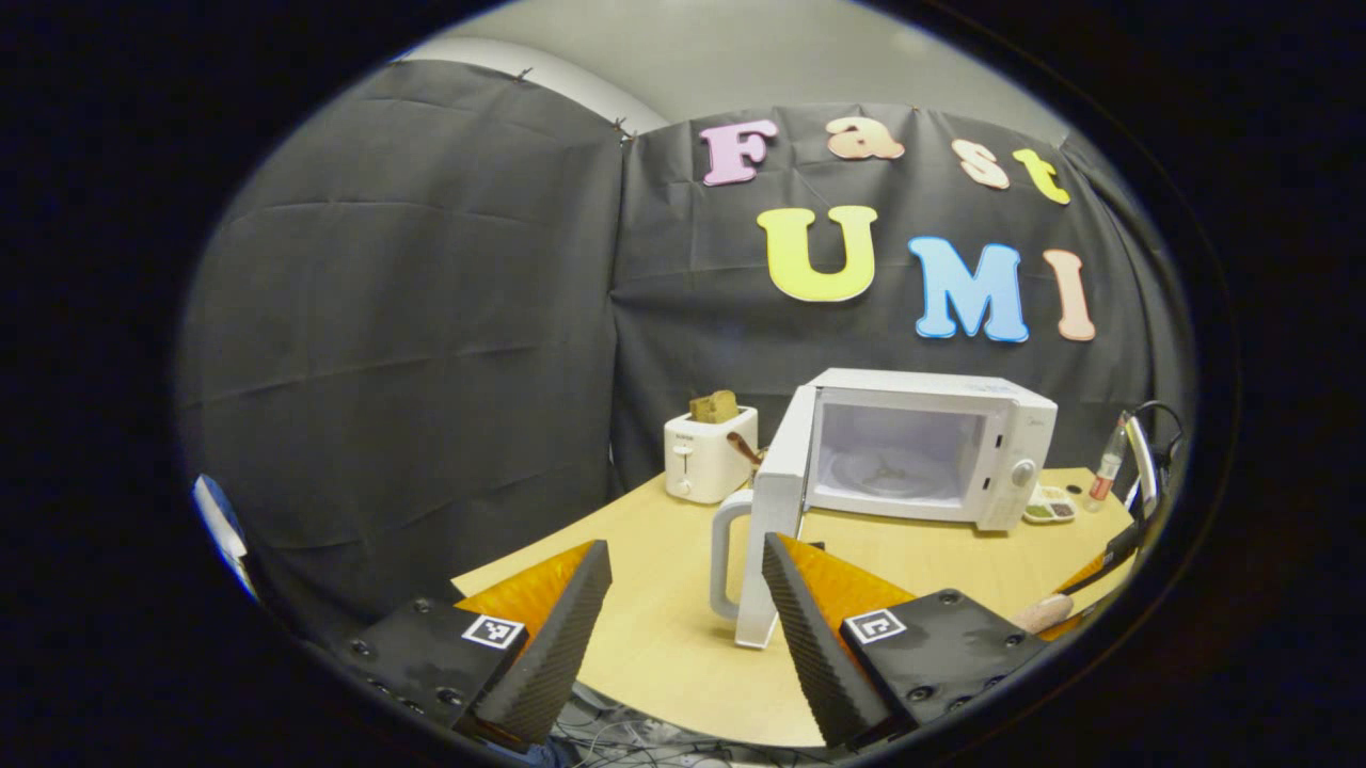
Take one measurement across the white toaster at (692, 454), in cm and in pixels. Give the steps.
Actual size: about 15.3 cm
Endpoints: (665, 454), (742, 454)
Apparent size = 742 - 665 = 77 px
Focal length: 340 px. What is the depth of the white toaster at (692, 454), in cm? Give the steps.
Depth = focal length * actual size / apparent size = 340 * 15.3 / 77 = 67.6 cm
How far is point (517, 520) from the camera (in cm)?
78.3
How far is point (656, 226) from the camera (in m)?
1.075
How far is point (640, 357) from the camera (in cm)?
112.3
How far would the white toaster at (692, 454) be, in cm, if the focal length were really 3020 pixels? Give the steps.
Depth = focal length * actual size / apparent size = 3020 * 15.3 / 77 = 600.1 cm
